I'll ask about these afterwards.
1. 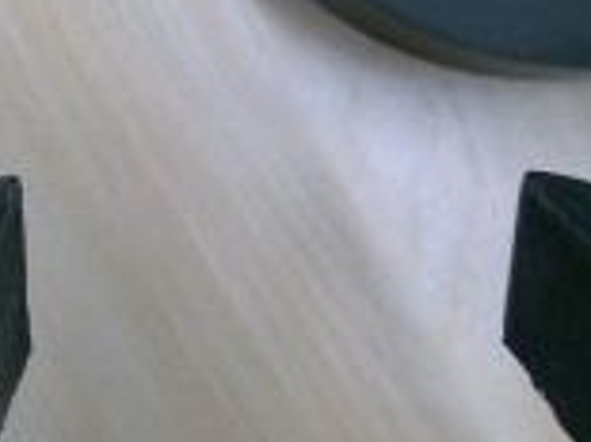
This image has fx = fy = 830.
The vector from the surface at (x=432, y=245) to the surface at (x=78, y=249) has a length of 7.3 centimetres.
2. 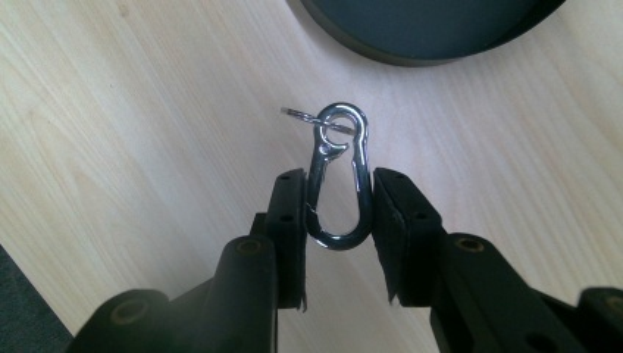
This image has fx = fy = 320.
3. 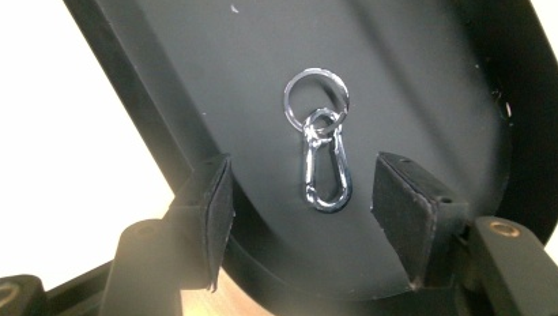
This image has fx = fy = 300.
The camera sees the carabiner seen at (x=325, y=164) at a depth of 14.6 centimetres.
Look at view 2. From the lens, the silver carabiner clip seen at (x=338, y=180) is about 19.1 centimetres away.
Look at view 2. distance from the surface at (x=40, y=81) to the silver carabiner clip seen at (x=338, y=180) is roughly 18.3 centimetres
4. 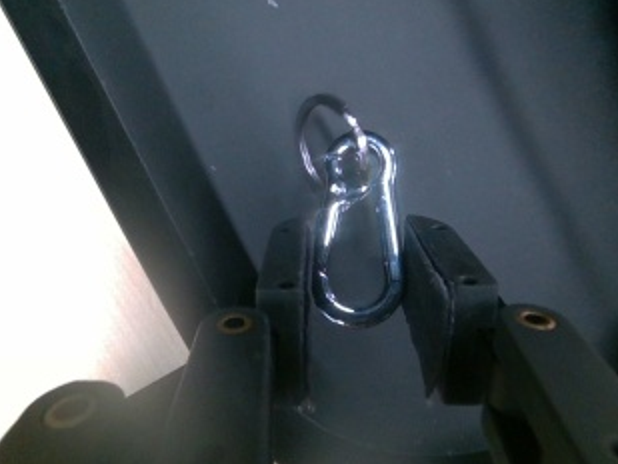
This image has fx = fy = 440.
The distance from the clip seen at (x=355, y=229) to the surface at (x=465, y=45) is 6.5 centimetres.
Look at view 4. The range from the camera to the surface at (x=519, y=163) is 13.4 centimetres.
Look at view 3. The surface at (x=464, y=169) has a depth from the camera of 14.5 centimetres.
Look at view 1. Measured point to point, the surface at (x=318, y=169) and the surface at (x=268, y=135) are 1.2 centimetres apart.
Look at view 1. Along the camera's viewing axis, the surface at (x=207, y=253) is 17.2 centimetres out.
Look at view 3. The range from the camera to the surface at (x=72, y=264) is 15.0 centimetres.
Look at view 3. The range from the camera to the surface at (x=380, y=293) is 14.9 centimetres.
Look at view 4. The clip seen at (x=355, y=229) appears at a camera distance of 12.2 centimetres.
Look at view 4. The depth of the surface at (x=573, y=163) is 13.4 centimetres.
